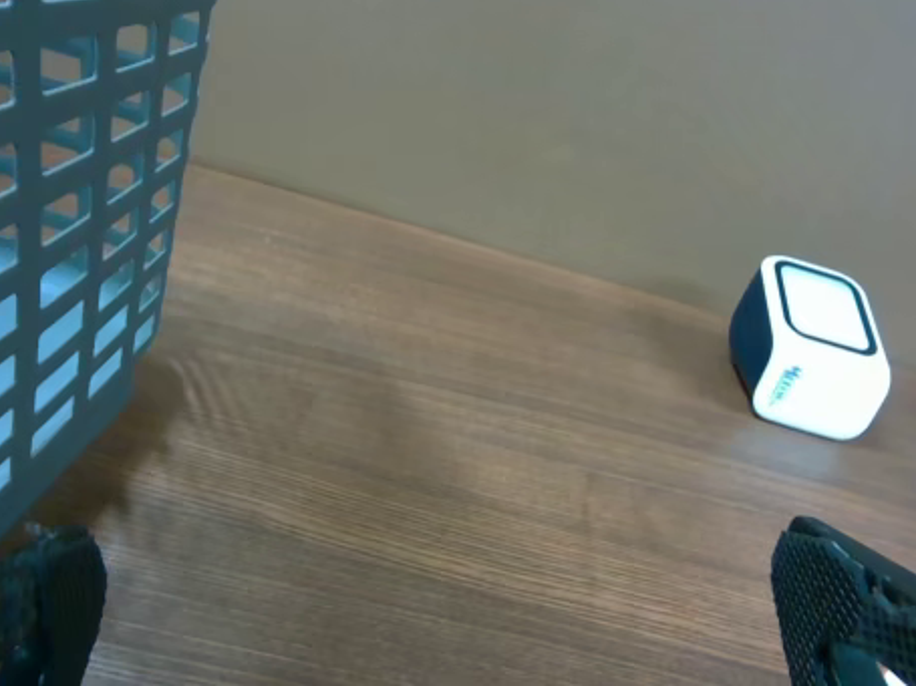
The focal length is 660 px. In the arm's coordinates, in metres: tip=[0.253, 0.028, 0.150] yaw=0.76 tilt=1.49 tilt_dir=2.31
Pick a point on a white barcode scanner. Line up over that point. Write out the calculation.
White barcode scanner: pixel (810, 361)
Spot straight below the gripper: below the image
Error right in the image ≈ 0.292 m
Error up in the image ≈ 0.314 m
Image right, in the arm's axes = (cos(yaw), sin(yaw)) = (cos(0.76), sin(0.76)) = (0.725, 0.689)
Image up, in the arm's axes = (-sin(yaw), cos(yaw)) = (-0.689, 0.725)
Move = error right · image right + error up · image up = 0.292 · (0.725, 0.689) + 0.314 · (-0.689, 0.725) = (-0.005, 0.429) m
Goal = tip + move = (0.253, 0.028) + (-0.005, 0.429) = (0.248, 0.457) m
Length of the move = √((-0.005)² + 0.429²) = 0.429 m
Lined up before the move (within 0.02 m)? 0.429 ≥ 0.02, so no
